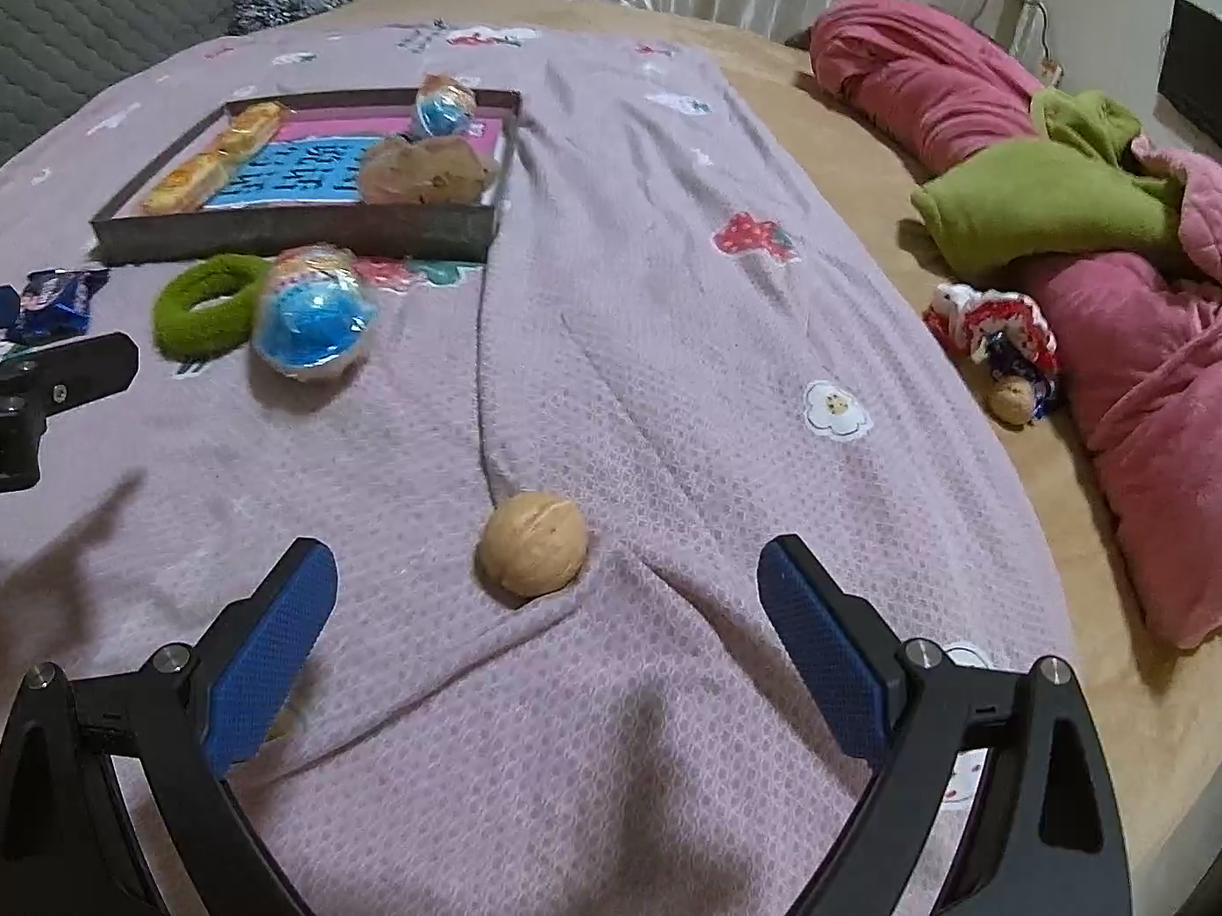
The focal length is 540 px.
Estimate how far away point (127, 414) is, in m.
0.19
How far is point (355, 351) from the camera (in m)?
0.20
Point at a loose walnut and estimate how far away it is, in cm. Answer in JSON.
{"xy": [531, 542], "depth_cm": 15.9}
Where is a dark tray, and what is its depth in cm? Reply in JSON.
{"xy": [292, 237], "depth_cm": 29.0}
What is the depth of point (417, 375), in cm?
22.1
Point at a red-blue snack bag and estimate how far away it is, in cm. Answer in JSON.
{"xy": [316, 321], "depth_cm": 18.5}
